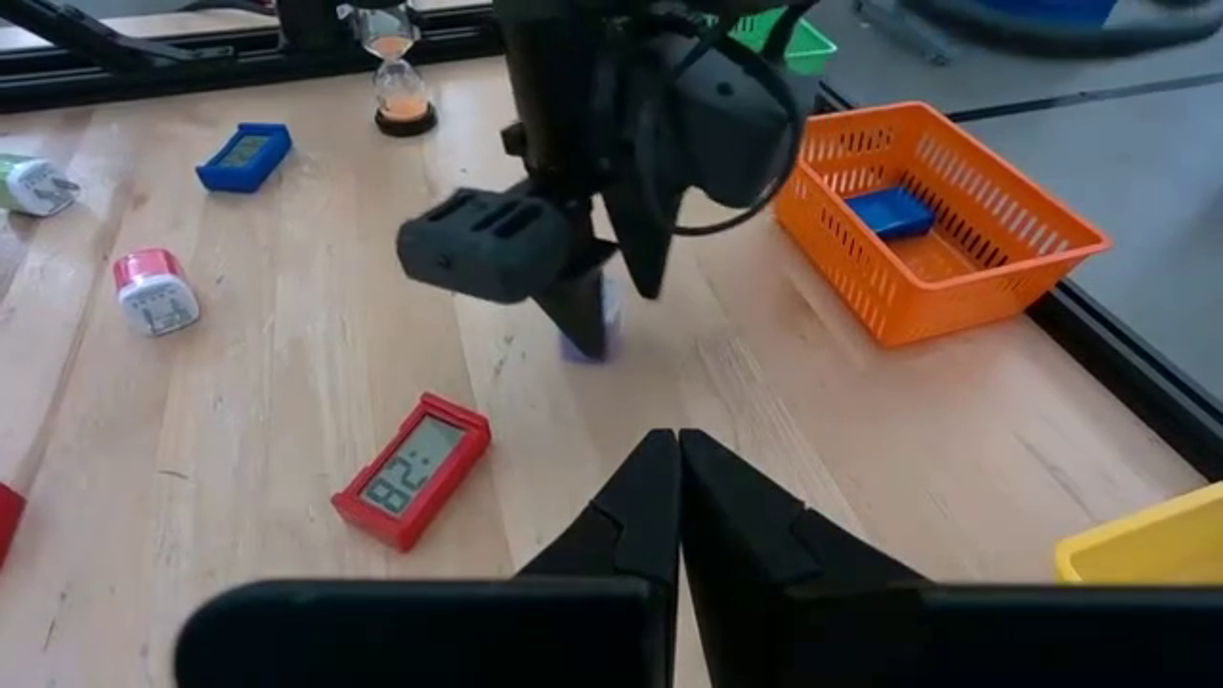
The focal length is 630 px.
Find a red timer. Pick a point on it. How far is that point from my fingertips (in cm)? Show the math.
Where the fingertips would meet: pixel (683, 458), depth: about 10.9 cm
Red timer: pixel (396, 494), depth: about 25.2 cm
Ahead = object depth - fingertip depth = 25.2 - 10.9 = 14.3 cm
Right of the fingertips: about -10.1 cm
Down from the fingertips: about 3.9 cm
Total distance = sqrt(ahead^2 + right^2 + down^2) = sqrt(14.3^2 + (-10.1)^2 + 3.9^2) = 17.9 cm
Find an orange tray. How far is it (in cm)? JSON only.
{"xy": [923, 150], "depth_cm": 38.7}
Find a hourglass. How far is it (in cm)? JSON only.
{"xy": [406, 117], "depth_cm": 45.8}
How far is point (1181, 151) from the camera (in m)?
1.95
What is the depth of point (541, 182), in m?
0.24
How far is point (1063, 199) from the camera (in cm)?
178.5
